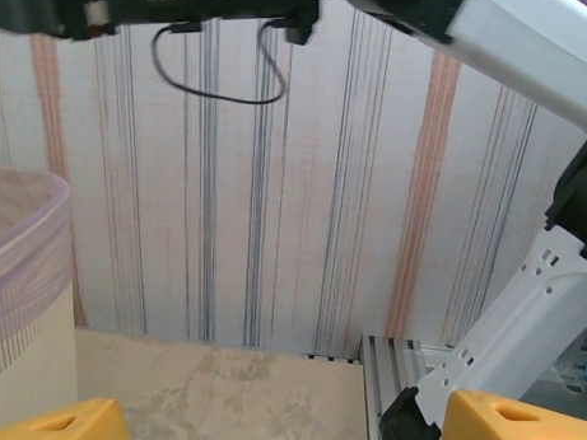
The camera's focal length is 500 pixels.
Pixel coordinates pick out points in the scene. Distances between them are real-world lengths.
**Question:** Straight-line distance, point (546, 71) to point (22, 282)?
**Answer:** 39.1 cm

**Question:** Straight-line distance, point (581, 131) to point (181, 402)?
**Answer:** 61.5 cm

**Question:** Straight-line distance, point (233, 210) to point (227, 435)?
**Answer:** 30.5 cm

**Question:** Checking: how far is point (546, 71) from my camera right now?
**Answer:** 29.1 cm

